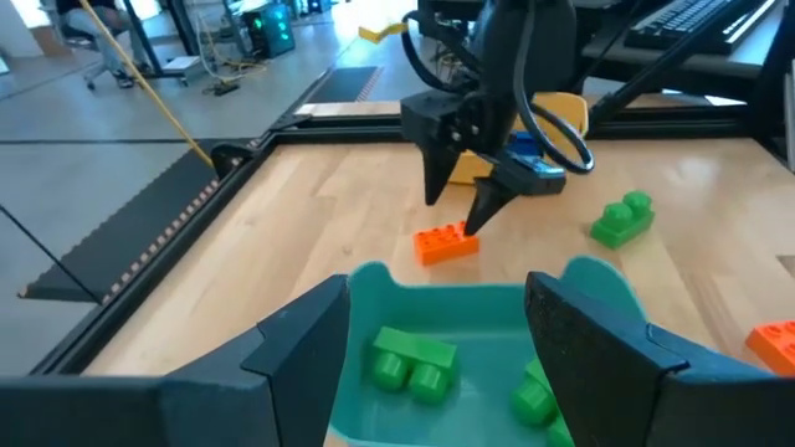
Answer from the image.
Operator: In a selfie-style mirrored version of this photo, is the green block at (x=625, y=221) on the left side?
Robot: Yes.
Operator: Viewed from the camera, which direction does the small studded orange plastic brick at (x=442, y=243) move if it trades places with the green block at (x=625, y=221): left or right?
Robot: Right.
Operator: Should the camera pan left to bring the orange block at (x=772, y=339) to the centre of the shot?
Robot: No.
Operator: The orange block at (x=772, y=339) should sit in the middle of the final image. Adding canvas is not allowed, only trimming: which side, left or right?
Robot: Left.
